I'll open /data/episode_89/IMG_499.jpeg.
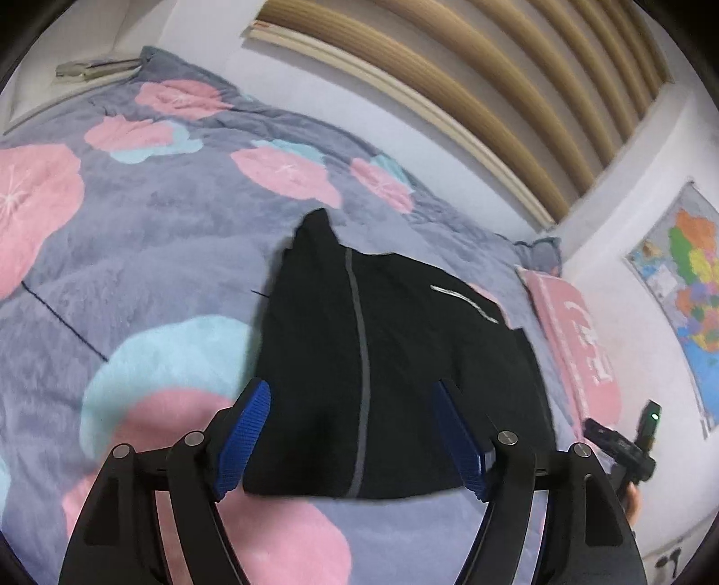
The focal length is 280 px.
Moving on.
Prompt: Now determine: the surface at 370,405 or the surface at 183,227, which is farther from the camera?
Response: surface at 183,227

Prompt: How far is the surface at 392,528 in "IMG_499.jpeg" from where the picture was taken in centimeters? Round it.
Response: 18

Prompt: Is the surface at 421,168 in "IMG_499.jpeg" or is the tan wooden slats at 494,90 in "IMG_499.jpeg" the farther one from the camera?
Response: surface at 421,168 in "IMG_499.jpeg"

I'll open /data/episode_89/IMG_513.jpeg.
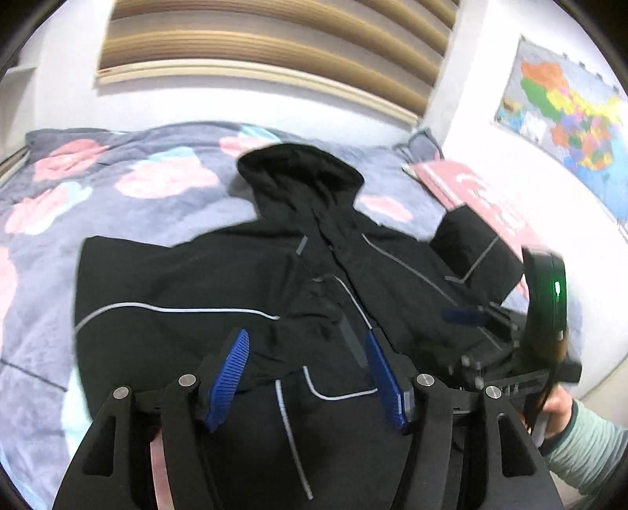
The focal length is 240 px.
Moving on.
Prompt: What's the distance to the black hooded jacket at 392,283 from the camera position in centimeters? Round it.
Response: 40

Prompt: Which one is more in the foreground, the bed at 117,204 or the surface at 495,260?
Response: bed at 117,204

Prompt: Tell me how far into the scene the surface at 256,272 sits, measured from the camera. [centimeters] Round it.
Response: 33

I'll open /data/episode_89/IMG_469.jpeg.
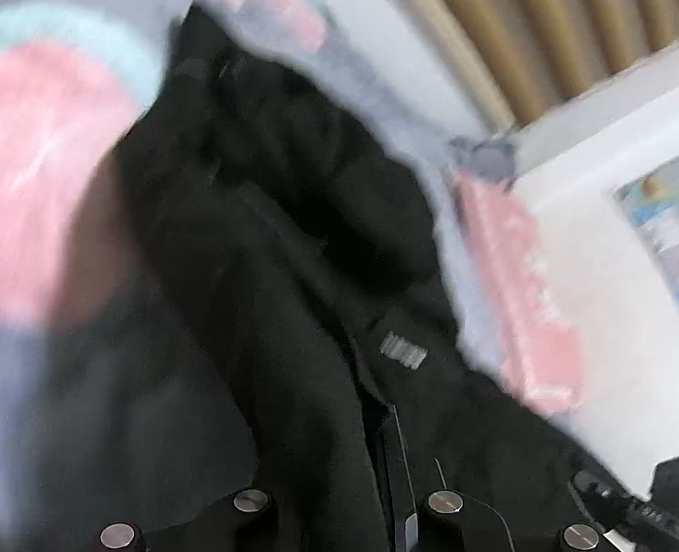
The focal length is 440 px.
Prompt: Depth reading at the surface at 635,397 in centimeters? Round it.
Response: 99

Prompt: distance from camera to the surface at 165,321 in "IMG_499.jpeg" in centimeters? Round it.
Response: 20

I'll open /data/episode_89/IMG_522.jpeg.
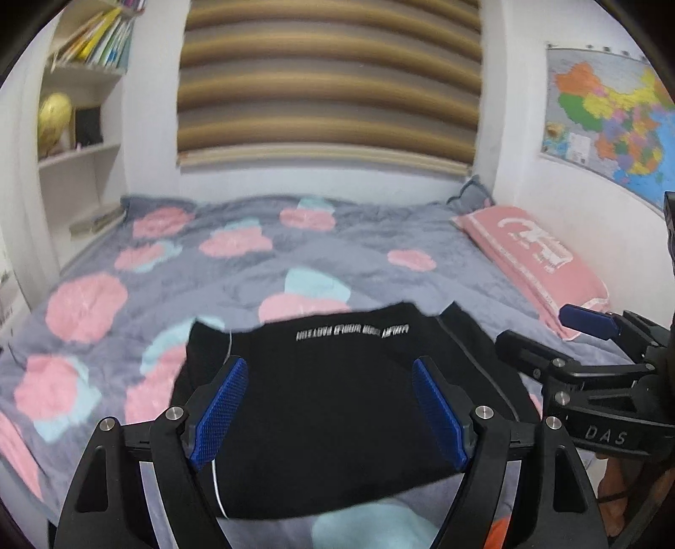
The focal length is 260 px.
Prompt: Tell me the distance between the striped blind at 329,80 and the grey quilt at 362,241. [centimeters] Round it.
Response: 67

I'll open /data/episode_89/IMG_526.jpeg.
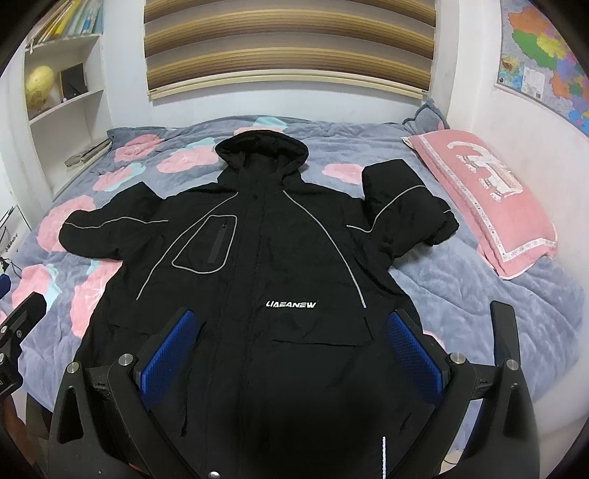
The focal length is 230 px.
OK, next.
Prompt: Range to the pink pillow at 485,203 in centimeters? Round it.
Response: 45

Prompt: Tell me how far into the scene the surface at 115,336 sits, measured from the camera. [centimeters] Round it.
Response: 25

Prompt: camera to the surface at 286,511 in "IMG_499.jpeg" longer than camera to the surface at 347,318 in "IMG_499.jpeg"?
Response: No

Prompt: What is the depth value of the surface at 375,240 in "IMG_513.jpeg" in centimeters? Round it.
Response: 48

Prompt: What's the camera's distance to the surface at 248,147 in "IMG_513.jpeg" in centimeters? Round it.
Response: 68

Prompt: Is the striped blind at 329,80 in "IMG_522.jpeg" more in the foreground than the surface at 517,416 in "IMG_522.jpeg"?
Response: No

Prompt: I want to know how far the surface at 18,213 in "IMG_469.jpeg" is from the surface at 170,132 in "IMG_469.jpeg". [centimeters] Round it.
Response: 11

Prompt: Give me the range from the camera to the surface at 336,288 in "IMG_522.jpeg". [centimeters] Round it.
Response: 64

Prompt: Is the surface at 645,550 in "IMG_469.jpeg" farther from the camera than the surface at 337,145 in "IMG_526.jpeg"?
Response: No

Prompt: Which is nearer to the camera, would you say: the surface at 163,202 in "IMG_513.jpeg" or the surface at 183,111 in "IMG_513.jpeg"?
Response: surface at 163,202 in "IMG_513.jpeg"

